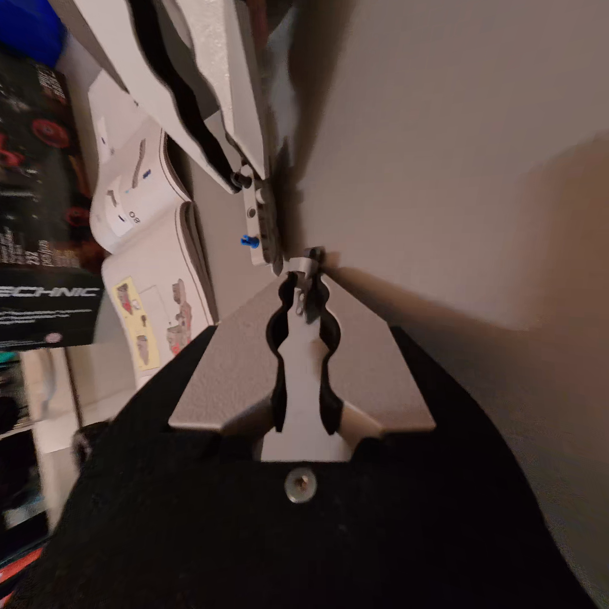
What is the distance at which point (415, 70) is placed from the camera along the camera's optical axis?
0.414 feet

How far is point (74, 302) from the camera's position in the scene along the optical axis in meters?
0.268

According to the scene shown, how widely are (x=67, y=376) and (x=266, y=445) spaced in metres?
0.321

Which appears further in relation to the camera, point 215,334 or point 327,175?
point 327,175

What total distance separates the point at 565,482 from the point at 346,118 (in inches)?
7.57

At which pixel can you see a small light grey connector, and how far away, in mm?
(308, 262), 133 mm

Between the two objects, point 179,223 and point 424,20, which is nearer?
point 424,20

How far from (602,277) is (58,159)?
0.436 m

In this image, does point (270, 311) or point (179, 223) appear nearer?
point (270, 311)

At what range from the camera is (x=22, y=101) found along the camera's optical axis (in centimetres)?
26.6

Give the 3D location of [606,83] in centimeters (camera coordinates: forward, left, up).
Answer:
(9.5, -10.8, 7.9)

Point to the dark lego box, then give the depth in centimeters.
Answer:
[33, 194], 24.8 centimeters

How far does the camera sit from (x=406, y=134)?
0.129 metres

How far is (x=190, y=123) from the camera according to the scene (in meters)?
0.130

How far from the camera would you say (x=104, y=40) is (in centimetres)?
11.8

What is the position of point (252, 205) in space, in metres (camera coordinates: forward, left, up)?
(0.139, 0.028, 0.053)

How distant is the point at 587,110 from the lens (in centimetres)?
9.8

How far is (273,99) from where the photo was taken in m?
0.167

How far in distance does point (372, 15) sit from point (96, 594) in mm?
223
